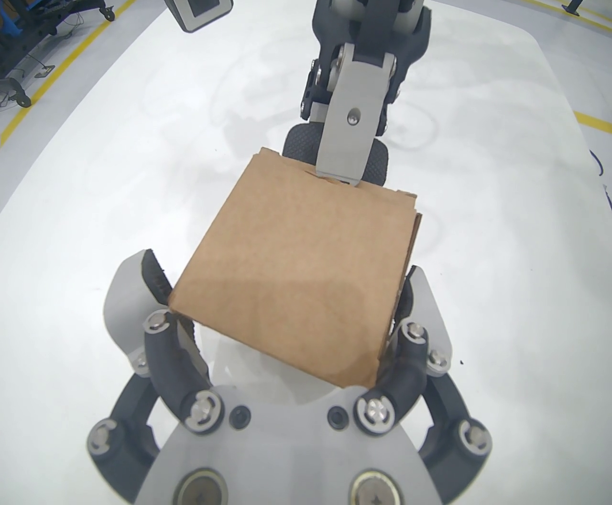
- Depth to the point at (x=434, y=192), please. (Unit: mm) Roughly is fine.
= 203
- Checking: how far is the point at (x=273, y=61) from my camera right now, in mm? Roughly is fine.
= 264
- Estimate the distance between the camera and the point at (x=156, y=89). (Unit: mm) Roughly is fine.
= 246
